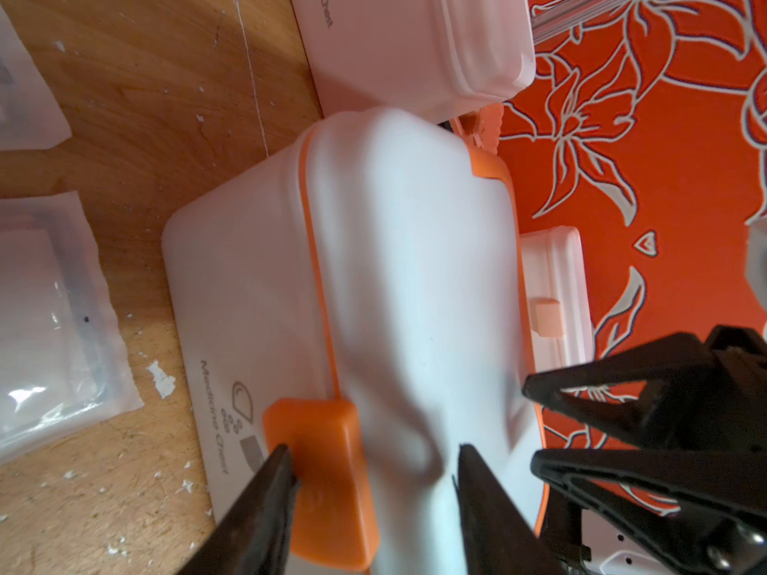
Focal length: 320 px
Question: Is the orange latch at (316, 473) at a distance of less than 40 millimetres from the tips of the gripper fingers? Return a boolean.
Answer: True

